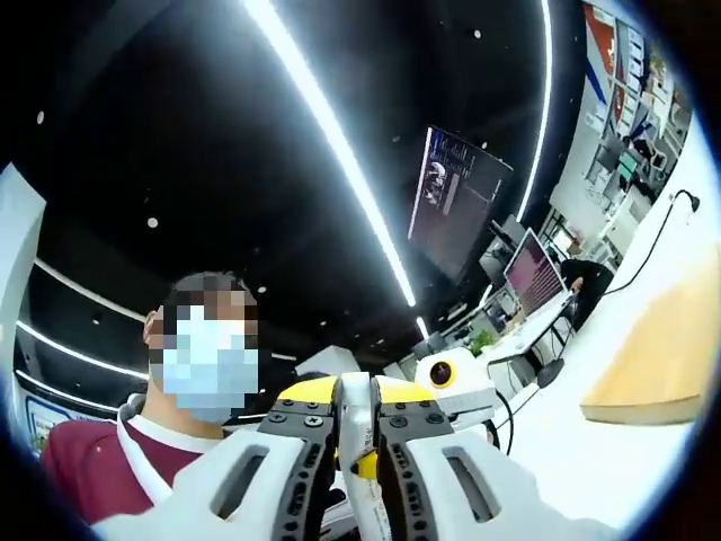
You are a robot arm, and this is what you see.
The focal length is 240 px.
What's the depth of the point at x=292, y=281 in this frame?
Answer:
310.6 centimetres
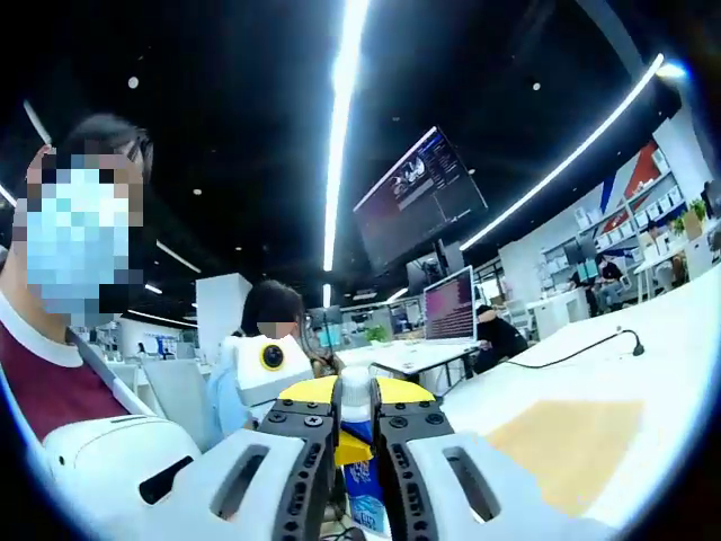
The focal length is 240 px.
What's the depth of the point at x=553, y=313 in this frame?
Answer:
245.8 centimetres
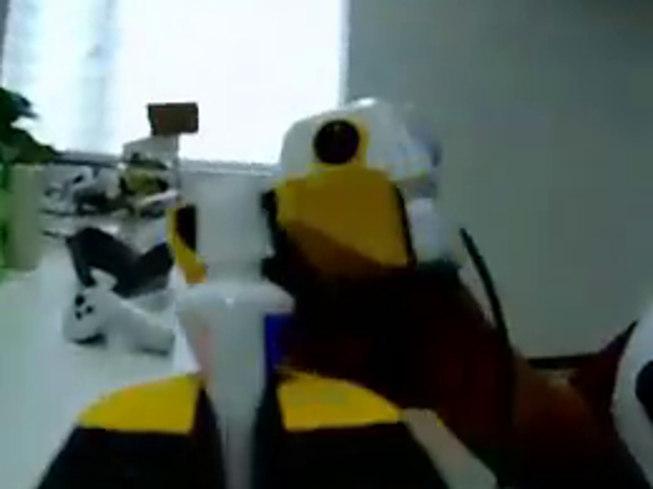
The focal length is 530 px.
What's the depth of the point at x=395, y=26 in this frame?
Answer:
222.3 centimetres
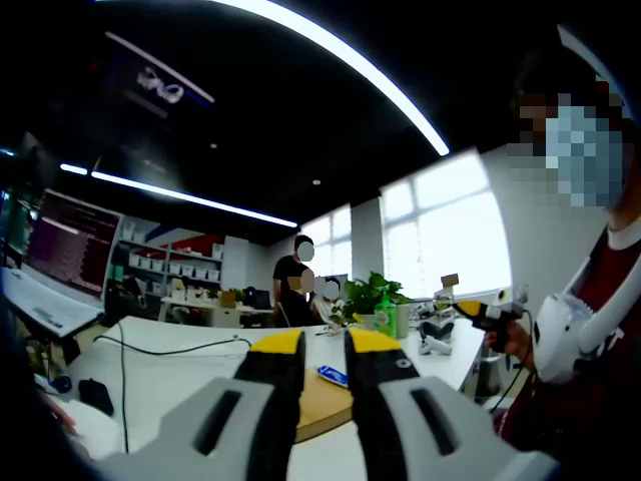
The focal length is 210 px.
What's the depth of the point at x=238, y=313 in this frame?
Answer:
279.7 centimetres
